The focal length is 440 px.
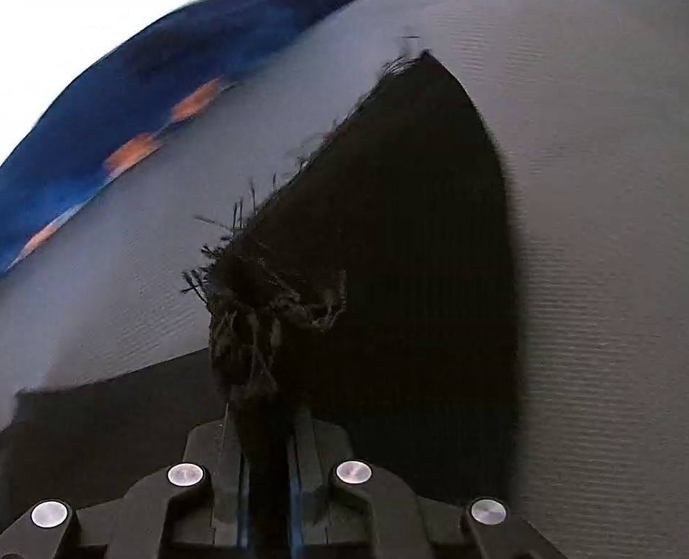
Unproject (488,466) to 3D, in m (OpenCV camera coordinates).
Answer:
(0.065, 0.080, 0.174)

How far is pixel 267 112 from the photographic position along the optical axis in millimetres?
373

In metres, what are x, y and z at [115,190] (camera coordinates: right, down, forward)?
(-0.256, -0.103, 0.444)

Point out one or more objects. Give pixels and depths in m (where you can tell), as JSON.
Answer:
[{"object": "mat", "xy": [624, 254], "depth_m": 0.194}, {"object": "black leg", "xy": [402, 247]}, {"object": "blue garment", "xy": [123, 132], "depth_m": 0.402}]

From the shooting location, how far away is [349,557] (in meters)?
0.06

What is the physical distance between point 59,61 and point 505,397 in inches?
21.20

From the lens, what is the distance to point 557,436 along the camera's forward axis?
6.83 inches

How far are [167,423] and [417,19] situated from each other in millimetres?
386

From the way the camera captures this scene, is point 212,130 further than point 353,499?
Yes

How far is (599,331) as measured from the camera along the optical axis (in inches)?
7.30

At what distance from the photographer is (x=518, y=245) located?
0.22m

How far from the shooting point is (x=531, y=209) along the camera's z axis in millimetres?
228

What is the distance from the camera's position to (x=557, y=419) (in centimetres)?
17.7

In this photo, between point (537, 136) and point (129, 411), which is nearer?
point (537, 136)

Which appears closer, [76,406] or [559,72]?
[559,72]

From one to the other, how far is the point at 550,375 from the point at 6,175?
0.57 meters

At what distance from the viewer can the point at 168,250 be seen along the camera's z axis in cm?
35.1

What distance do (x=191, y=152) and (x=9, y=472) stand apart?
1.192 ft
